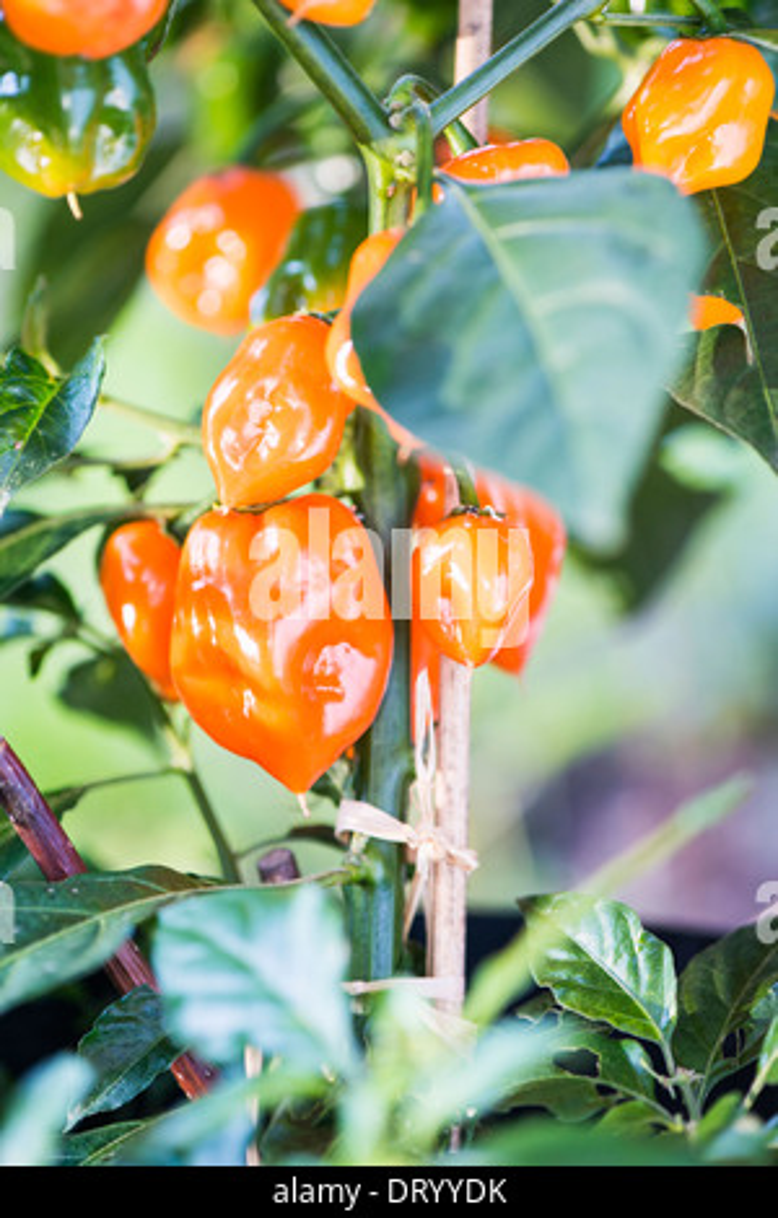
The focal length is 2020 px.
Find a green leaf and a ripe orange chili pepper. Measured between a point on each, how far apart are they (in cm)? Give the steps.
Green leaf: at (538, 330), depth ≈ 25.6 cm
Ripe orange chili pepper: at (283, 633), depth ≈ 32.4 cm
Offset across the image ≈ 5.3 cm
Depth offset = 32.4 − 25.6 = 6.8 cm
Distance = √(offset across the image² + depth offset²) = √(5.3² + 6.8²) = 8.6 cm
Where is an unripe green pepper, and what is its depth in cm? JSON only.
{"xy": [312, 263], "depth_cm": 38.3}
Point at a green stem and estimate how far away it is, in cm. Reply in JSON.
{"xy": [392, 716], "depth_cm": 35.0}
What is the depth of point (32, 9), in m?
0.296
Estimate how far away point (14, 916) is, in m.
0.308
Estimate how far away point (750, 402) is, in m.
0.338
